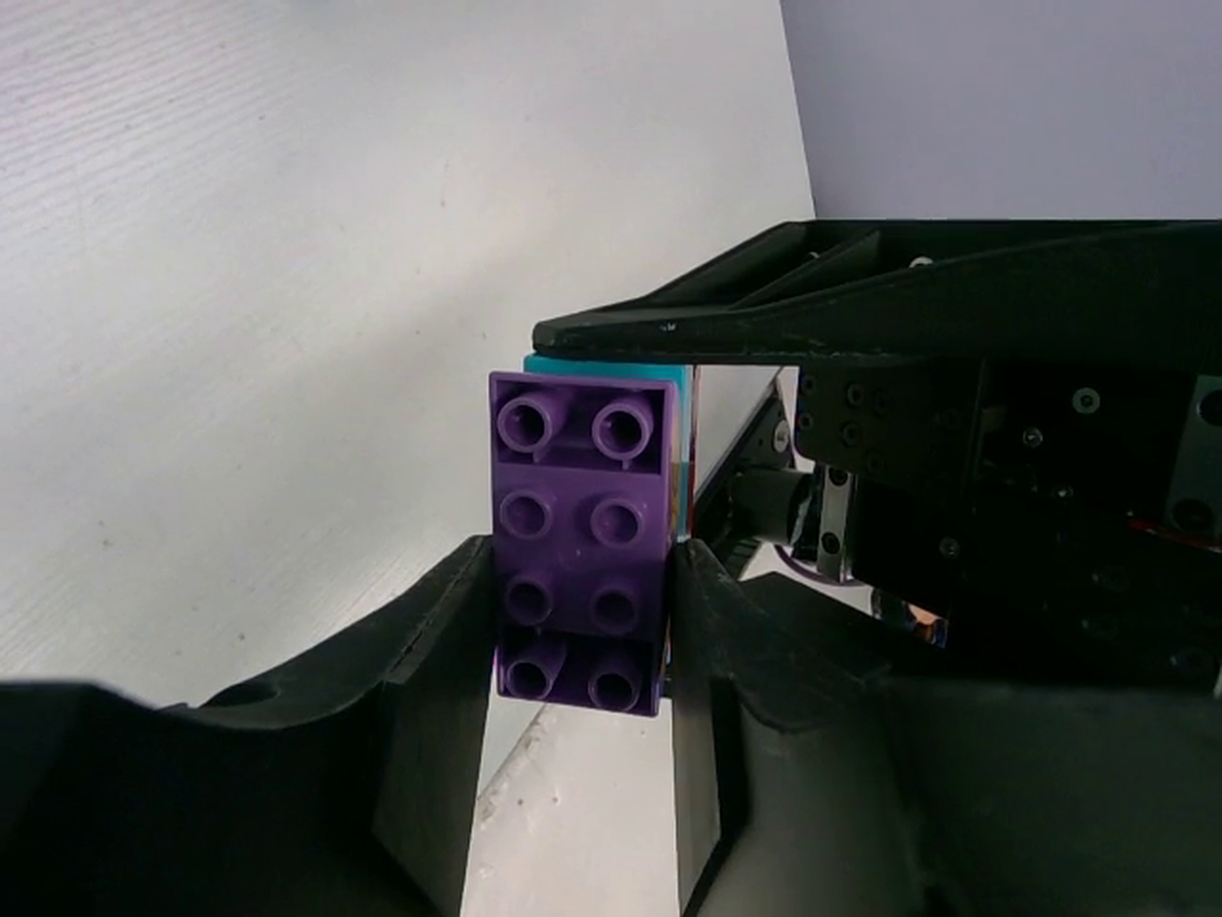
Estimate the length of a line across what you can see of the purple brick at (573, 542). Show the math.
Real size ~ 3.2 cm
Edge pixels: (493, 539), (669, 547)
Size in the image = sqrt((669 - 493)**2 + (547 - 539)**2) = 176 px
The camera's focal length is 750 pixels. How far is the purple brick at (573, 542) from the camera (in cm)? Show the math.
Distance = focal length * real size / size in the image = 750 * 3.2 / 176 = 13.6 cm
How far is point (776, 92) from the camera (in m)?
0.589
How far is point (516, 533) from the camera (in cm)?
13.4
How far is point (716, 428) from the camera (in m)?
0.588
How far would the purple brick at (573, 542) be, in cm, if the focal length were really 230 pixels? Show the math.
Distance = focal length * real size / size in the image = 230 * 3.2 / 176 = 4.2 cm
